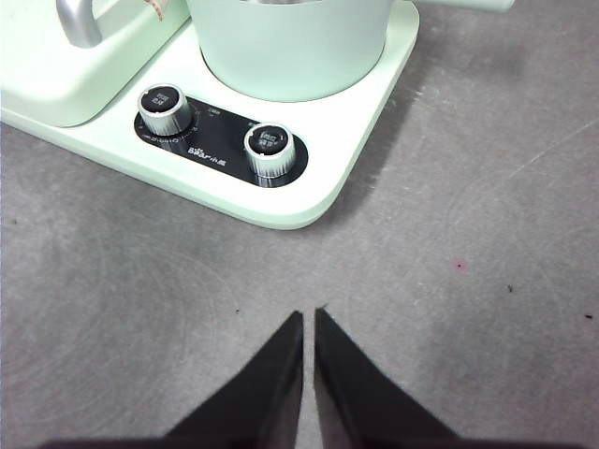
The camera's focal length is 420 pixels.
What's the depth of the surface at (x=250, y=385) in this frame (mm)? Tell me briefly.
Answer: About 81 millimeters from the camera.
Need to know the nearer one: the surface at (x=440, y=22) or the surface at (x=21, y=296). Tell me briefly.
Answer: The nearer one is the surface at (x=21, y=296).
How far back from the lens is the surface at (x=278, y=104) (mm)? Tell me briefly.
Answer: Looks like 321 millimeters.
Okay, the surface at (x=75, y=115) versus the surface at (x=423, y=157): which one's closer to the camera? Tell me briefly.
Answer: It looks like the surface at (x=75, y=115) is nearer.
what is distance of the surface at (x=41, y=354) to the camera
(in mm) Tell me briefly.
Answer: It's roughly 287 millimeters from the lens.
